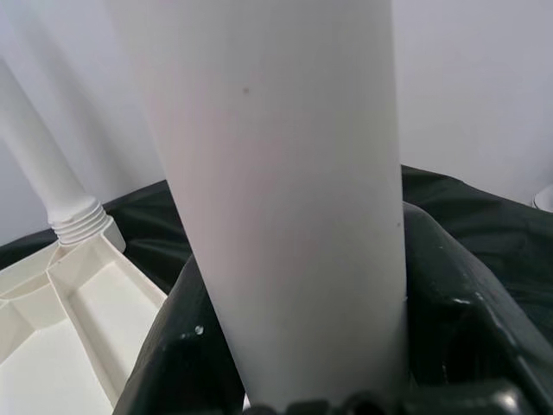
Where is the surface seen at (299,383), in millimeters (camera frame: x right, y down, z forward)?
(4, 31, 61)

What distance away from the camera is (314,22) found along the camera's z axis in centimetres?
4.8

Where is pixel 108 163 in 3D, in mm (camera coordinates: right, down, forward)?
(-225, -52, 462)

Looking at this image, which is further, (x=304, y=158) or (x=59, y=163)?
(x=59, y=163)

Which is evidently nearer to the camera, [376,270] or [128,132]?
[376,270]

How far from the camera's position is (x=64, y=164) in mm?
327

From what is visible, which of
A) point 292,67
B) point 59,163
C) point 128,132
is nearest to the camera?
point 292,67

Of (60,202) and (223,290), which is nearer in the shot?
(223,290)

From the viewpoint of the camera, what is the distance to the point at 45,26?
38.7 cm

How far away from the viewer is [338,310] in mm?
55

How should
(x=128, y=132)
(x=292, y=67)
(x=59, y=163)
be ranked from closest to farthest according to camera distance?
1. (x=292, y=67)
2. (x=59, y=163)
3. (x=128, y=132)

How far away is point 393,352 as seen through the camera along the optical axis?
2.43 inches

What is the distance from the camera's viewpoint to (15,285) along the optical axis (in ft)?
0.982

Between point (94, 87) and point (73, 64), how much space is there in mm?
33

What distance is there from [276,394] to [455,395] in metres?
0.029

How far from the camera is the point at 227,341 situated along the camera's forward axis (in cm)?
6.2

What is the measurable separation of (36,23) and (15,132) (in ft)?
0.568

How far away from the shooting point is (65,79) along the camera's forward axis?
0.415 meters

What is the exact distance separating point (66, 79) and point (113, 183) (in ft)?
0.447

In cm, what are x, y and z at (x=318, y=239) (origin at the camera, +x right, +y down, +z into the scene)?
(0.6, 0.5, 5.3)

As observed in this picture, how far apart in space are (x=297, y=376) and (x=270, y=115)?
0.044m

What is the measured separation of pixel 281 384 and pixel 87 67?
1.535 feet

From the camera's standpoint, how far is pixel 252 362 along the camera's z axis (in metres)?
0.061
